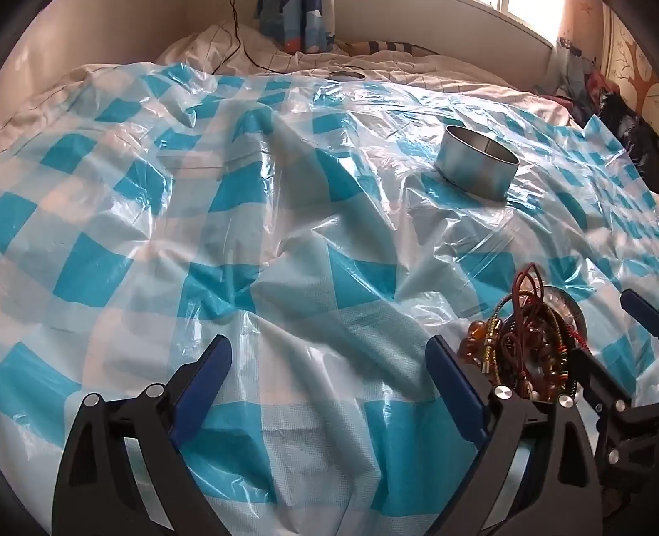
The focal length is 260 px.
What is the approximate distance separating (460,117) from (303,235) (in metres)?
0.45

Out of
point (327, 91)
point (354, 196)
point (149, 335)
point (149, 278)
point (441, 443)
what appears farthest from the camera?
point (327, 91)

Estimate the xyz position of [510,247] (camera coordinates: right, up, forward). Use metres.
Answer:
(0.152, 0.017, 0.176)

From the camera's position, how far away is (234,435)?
0.301 feet

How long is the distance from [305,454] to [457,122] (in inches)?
20.03

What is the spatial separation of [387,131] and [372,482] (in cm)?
35.3

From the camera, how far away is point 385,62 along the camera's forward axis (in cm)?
61.5

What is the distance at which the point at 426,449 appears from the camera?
0.08m

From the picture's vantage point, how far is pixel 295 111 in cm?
36.4

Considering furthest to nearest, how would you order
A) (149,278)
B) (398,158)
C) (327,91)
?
(327,91), (398,158), (149,278)

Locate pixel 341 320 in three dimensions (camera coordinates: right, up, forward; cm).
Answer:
(0.6, -2.7, 12.7)

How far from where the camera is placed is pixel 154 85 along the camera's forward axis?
25.3 centimetres

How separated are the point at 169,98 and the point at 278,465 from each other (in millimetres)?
467

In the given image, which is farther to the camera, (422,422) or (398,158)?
(398,158)

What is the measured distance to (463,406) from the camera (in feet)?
0.23

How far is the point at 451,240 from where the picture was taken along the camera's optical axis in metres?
0.18

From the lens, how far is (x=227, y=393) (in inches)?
4.18

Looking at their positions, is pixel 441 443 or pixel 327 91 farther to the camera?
pixel 327 91

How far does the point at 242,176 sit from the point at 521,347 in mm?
253

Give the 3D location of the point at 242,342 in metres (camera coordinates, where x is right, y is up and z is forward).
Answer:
(-0.046, -0.040, 0.127)

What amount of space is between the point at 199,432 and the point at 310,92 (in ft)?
1.82

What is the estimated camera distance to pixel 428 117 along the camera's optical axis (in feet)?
1.16

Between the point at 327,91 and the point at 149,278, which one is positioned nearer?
the point at 149,278
